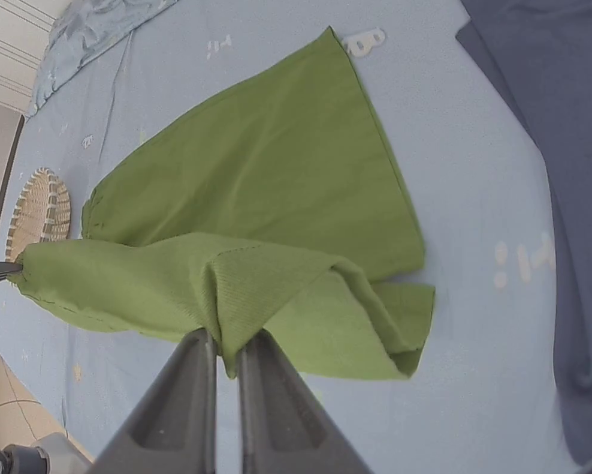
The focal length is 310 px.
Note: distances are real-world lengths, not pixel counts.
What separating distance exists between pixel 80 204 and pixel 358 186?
0.552m

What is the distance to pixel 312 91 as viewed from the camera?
31.1 cm

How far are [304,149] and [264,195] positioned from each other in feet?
0.201

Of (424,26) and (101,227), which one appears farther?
(101,227)

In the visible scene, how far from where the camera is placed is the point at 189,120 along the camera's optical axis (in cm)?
39.7

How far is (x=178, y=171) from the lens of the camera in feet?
1.241

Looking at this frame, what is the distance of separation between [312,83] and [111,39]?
66.5 centimetres

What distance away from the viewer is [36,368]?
1.803 ft

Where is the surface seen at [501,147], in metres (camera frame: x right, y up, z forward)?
(0.170, 0.063, 0.232)

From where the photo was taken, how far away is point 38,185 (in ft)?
1.912

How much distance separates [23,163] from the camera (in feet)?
2.844

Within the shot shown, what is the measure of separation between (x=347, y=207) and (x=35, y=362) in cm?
76.5

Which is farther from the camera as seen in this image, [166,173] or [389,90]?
[166,173]

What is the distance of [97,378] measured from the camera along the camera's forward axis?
1.409ft

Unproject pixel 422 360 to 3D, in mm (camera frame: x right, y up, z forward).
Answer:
(101, -98, 245)

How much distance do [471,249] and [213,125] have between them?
0.315m

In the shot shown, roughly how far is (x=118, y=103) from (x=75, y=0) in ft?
3.070

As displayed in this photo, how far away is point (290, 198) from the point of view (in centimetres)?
30.2

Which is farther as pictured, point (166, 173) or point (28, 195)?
point (28, 195)

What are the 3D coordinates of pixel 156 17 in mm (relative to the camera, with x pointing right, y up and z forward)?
(-292, 478, 525)

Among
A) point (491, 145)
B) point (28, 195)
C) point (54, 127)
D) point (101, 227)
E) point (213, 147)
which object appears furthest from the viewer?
point (54, 127)

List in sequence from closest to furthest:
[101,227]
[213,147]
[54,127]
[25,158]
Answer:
[213,147]
[101,227]
[54,127]
[25,158]

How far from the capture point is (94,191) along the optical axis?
0.489 m
